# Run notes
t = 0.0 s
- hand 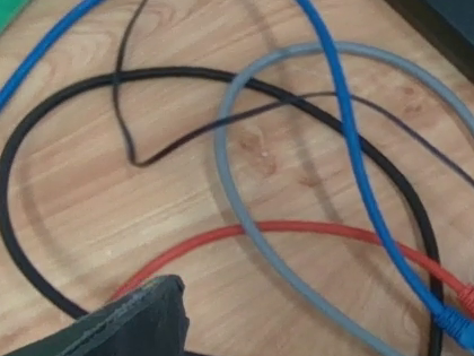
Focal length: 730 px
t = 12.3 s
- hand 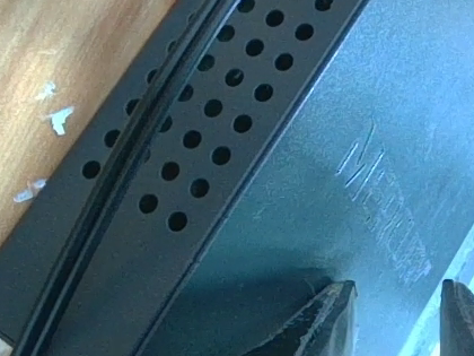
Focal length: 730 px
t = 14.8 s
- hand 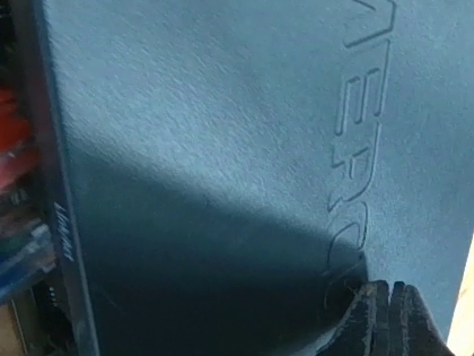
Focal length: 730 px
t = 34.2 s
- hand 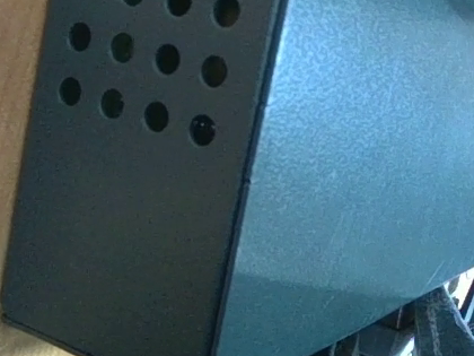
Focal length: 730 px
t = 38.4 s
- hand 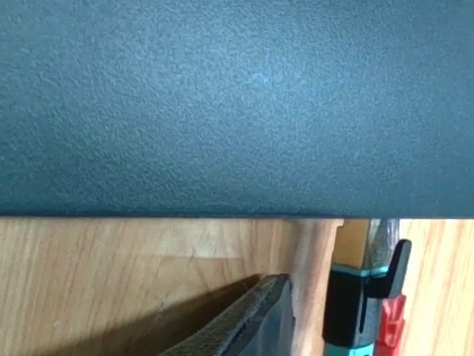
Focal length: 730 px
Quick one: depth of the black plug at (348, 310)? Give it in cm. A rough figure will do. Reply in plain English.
The camera is 15 centimetres from the black plug at (348, 310).
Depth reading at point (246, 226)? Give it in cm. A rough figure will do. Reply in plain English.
Somewhere near 14 centimetres.
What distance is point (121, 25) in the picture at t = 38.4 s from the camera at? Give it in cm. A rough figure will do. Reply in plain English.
Point (121, 25) in the picture at t = 38.4 s sits about 8 centimetres away.
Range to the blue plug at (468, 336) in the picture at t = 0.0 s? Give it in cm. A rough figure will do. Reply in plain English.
Somewhere near 34 centimetres.
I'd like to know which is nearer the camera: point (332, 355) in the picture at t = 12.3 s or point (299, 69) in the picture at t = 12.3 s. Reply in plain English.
Point (299, 69) in the picture at t = 12.3 s is nearer.
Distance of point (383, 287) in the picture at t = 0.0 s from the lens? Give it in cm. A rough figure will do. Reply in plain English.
Estimated at 38 centimetres.
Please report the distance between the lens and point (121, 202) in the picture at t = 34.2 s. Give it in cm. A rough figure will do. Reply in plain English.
Depth: 7 centimetres.
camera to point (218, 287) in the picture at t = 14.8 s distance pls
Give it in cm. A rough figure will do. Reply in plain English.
The camera is 11 centimetres from point (218, 287) in the picture at t = 14.8 s.
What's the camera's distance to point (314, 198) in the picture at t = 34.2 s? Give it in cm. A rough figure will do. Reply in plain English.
Roughly 7 centimetres.
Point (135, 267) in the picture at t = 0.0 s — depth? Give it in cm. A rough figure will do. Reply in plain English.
About 40 centimetres.
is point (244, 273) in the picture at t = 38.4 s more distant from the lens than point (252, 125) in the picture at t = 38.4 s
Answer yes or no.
Yes.
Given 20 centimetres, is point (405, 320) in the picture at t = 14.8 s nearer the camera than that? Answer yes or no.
Yes.
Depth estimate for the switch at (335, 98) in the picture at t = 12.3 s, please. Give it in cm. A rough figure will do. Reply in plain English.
The camera is 11 centimetres from the switch at (335, 98) in the picture at t = 12.3 s.
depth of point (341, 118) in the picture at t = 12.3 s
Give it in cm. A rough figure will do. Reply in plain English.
Point (341, 118) in the picture at t = 12.3 s sits about 11 centimetres away.
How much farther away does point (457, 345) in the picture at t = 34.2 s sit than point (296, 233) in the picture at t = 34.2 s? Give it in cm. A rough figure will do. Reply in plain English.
3 centimetres, approximately.
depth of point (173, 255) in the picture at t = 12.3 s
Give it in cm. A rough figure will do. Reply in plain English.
I'd estimate 10 centimetres.
